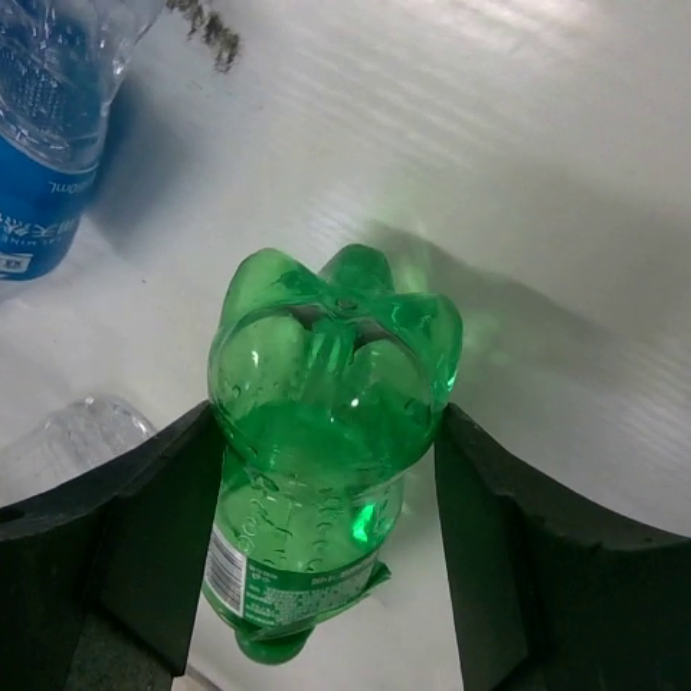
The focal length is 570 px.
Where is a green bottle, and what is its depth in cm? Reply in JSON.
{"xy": [333, 367], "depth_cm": 12.1}
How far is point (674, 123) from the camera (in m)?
0.12
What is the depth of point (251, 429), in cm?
12.5
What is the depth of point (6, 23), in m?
0.14
